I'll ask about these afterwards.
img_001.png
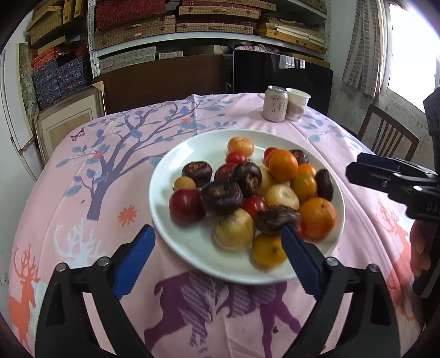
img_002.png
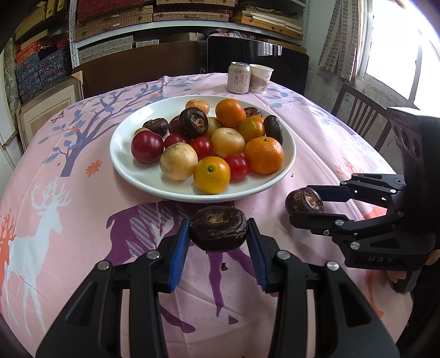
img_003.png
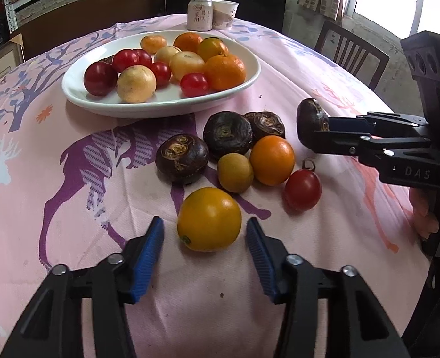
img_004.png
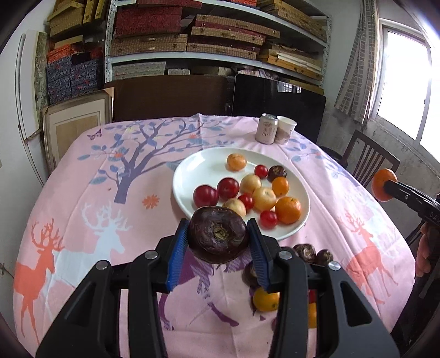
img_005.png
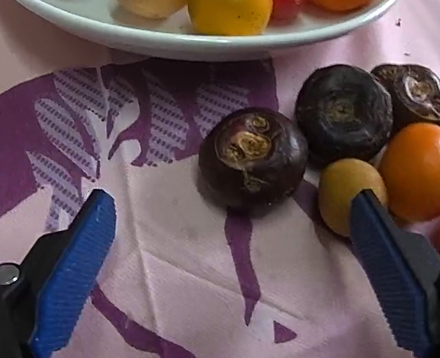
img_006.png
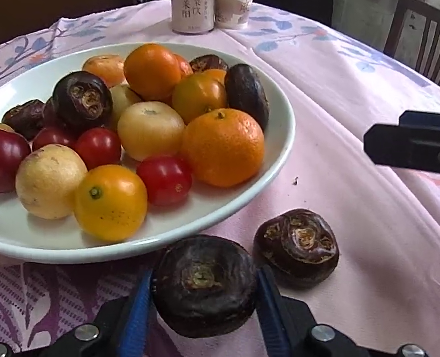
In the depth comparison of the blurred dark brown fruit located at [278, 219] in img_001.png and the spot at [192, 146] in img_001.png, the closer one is the blurred dark brown fruit located at [278, 219] in img_001.png.
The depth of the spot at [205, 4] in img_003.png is 0.332 m.
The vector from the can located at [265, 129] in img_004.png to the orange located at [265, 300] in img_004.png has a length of 0.473 m.
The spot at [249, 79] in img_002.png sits 0.409 m from the camera.
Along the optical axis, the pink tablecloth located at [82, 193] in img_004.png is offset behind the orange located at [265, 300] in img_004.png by 0.113 m.
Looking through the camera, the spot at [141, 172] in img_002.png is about 0.185 m away.
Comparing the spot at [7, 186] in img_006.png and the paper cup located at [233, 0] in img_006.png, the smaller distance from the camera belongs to the spot at [7, 186] in img_006.png.
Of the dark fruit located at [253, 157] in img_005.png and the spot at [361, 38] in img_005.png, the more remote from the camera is the spot at [361, 38] in img_005.png.
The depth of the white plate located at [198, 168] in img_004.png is 0.348 m.
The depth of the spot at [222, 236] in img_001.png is 0.147 m.
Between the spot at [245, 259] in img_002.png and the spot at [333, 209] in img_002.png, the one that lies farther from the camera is the spot at [333, 209] in img_002.png.
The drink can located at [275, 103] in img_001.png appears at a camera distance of 0.382 m.
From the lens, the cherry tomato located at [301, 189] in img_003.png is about 0.130 m away.
